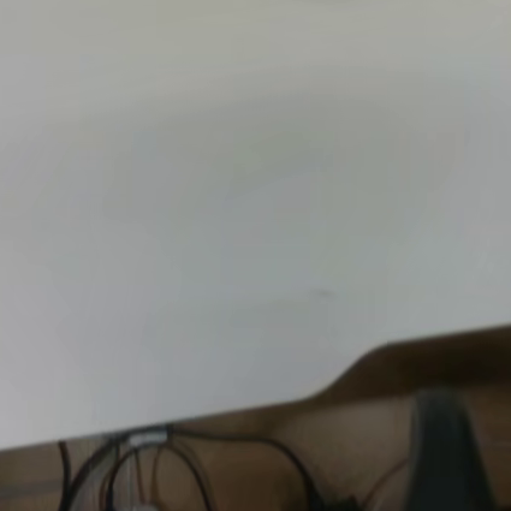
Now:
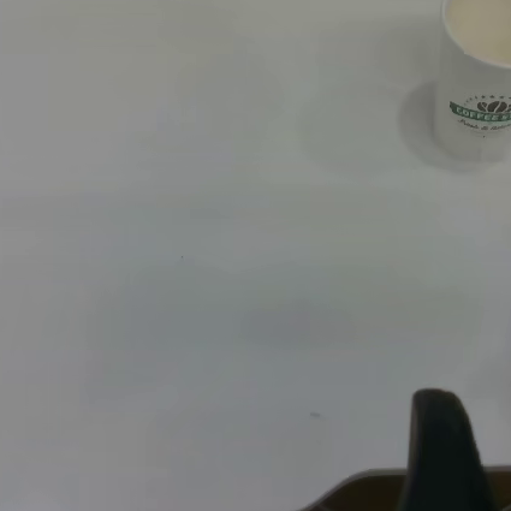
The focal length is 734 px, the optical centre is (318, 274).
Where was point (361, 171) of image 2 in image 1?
[343, 1]
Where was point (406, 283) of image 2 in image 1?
[407, 133]
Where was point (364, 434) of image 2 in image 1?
[377, 305]
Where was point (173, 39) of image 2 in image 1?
out of view
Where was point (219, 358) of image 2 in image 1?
[214, 243]
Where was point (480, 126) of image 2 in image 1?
out of view
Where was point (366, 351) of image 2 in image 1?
[370, 216]
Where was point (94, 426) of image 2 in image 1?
[97, 330]
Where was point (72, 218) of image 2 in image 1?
[25, 101]
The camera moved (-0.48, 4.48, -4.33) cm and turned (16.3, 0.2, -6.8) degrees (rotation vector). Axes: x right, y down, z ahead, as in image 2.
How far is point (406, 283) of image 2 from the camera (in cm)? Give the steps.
Match in image 1: (407, 133)
Lens distortion: small
With the camera's turn undone = (407, 133) rotated by (-16.3, -0.2, 6.8) degrees = (407, 354)
Disparity in y = 354 - 283 = 71 px
Pixels from centre = 354 - 274 = 80 px
Depth = (focal length · move down - pixels from centre · move ahead) / disparity = (734 · 4.48 - 80 · (-4.33)) / 71 = (3288.32 - (-346.4)) / 71 = 3634.72 / 71 = 51.2 cm
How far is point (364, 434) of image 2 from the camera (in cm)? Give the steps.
Match in image 1: (377, 305)
Lens distortion: small
With the camera's turn undone = (377, 305) rotated by (-16.3, -0.2, 6.8) degrees = (360, 529)
Disparity in y = 529 - 434 = 95 px
Pixels from centre = 529 - 274 = 255 px
Depth = (focal length · move down - pixels from centre · move ahead) / disparity = (734 · 4.48 - 255 · (-4.33)) / 95 = (3288.32 - (-1104.15)) / 95 = 4392.47 / 95 = 46.2 cm
